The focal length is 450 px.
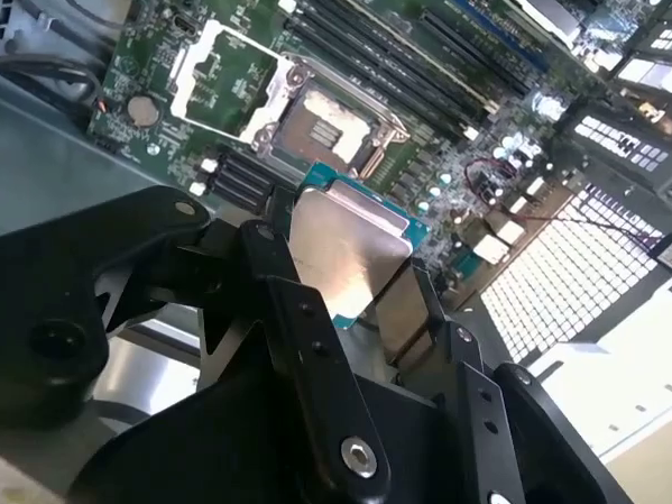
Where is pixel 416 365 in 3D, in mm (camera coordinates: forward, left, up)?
(119, -22, -30)

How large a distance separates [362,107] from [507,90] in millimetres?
99

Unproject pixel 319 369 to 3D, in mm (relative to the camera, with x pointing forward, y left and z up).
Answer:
(73, 3, -19)

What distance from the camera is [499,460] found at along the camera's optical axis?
0.075 meters

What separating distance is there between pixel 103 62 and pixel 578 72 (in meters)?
0.300

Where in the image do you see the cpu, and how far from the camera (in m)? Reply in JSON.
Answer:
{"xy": [347, 250], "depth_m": 0.145}

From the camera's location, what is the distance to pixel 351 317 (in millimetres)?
161

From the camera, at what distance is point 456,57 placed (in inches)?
11.44

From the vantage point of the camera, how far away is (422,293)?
0.135 meters

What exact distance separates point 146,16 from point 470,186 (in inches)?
9.78

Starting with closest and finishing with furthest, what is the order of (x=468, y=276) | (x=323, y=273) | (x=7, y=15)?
(x=323, y=273) < (x=7, y=15) < (x=468, y=276)

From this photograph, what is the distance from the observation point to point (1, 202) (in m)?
0.323

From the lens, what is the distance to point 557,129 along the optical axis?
1.048ft

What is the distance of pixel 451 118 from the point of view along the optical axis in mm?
306

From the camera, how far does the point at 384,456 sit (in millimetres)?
64

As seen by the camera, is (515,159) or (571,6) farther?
(515,159)

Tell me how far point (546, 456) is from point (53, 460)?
0.303ft

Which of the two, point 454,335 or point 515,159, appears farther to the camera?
point 515,159
